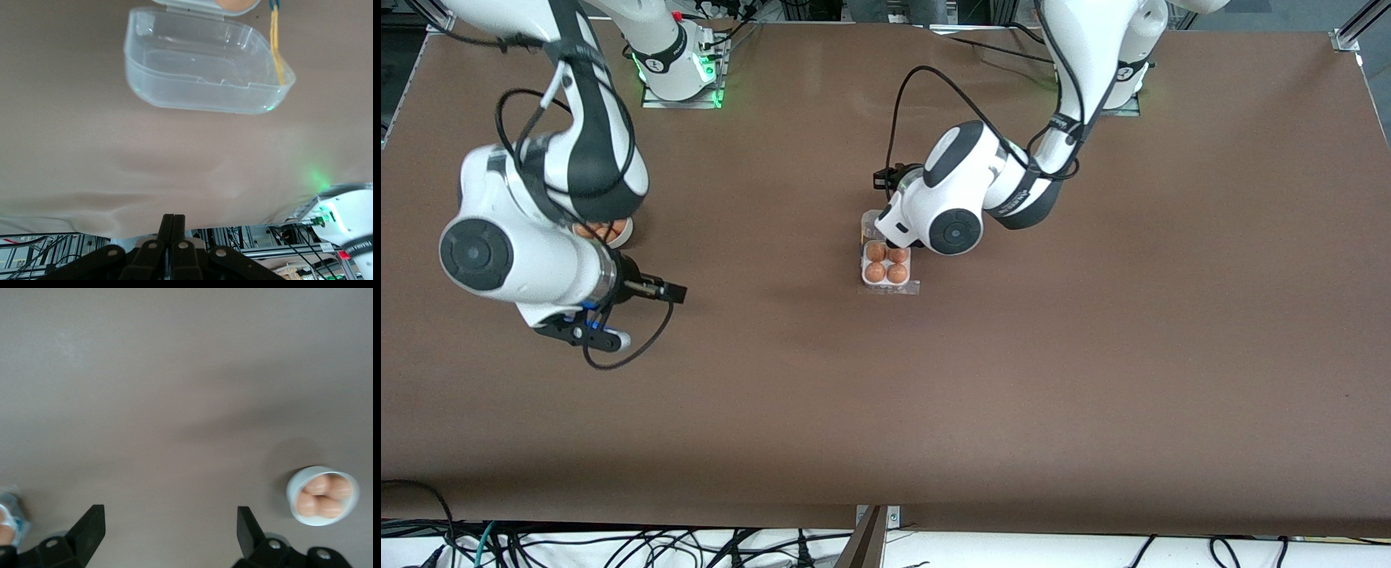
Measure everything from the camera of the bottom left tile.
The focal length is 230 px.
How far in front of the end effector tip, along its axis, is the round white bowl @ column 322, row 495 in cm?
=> 25.1 cm
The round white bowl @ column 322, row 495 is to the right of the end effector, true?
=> yep
